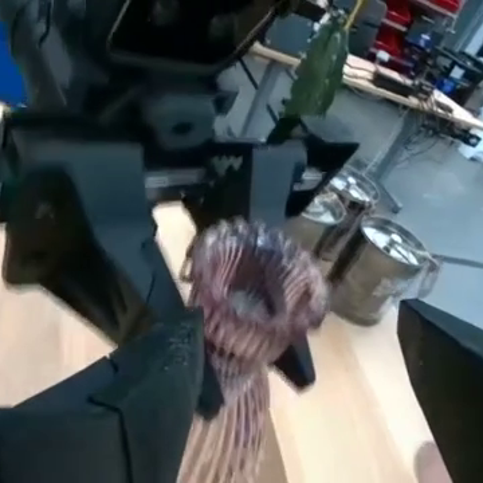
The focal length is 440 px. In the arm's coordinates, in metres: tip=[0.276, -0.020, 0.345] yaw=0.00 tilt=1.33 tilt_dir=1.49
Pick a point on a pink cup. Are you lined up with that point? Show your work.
Pink cup: pixel (251, 302)
Where the gripper would land if it went straight down: (294, 331)
Offset right in the image: about -0.011 m
Offset up in the image: about 0.008 m
Image right, in the arm's axes = (cos(yaw), sin(yaw)) = (cos(0.00), sin(0.00)) = (1.000, 0.000)
Image up, in the arm's axes = (-sin(yaw), cos(yaw)) = (0.000, 1.000)
Move = offset right * image right + offset up * image up = -0.011 * (1.000, 0.000) + 0.008 * (0.000, 1.000) = (-0.011, 0.008) m
Target = tip + move = (0.276, -0.020) + (-0.011, 0.008) = (0.265, -0.012) m
Length of the move = sqrt((-0.011)^2 + 0.008^2) = 0.014 m
Lined up (within 0.02 m)? 0.014 < 0.02, so yes
